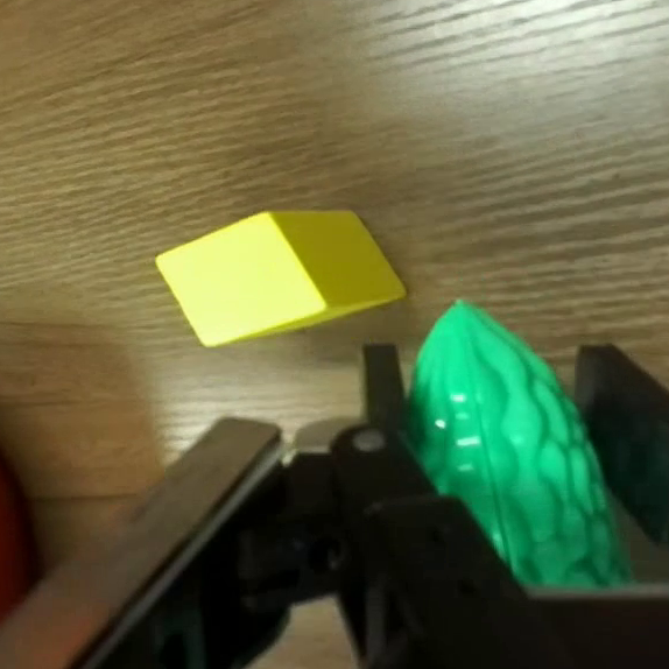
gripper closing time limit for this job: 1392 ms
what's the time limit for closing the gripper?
1392 ms
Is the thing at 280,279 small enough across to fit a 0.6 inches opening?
nope
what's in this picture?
a close view of a wood-grain surface with a yellow block on it, a bumpy green plastic object between the dark jaws of a gripper, and a bit of something red at the left edge.
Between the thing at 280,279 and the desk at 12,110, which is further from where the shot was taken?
the desk
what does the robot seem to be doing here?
it looks like it's grasping or about to grasp a bumpy green object.
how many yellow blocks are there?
just one
